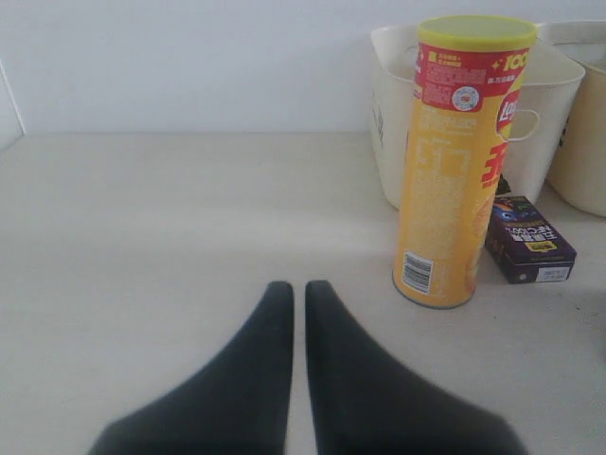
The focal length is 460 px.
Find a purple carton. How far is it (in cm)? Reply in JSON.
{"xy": [531, 253], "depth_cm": 36.9}
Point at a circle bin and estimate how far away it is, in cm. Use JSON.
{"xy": [578, 172], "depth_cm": 46.2}
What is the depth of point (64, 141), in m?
0.671
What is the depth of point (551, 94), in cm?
38.9
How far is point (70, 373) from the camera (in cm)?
32.5
